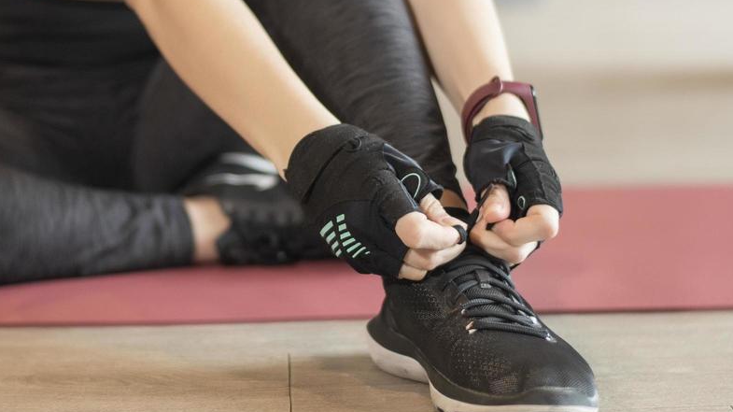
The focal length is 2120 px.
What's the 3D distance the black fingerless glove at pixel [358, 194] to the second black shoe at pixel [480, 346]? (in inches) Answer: 5.7 inches or so.
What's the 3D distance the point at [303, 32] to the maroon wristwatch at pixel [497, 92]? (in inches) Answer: 6.9 inches or so.
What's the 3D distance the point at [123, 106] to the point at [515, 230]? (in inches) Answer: 24.6 inches or so.
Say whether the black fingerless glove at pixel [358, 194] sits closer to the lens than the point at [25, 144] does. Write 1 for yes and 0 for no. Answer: 1
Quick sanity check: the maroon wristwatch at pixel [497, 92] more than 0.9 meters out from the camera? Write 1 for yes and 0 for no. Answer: 1
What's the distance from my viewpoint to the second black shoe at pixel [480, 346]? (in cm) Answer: 156.1 centimeters or so.
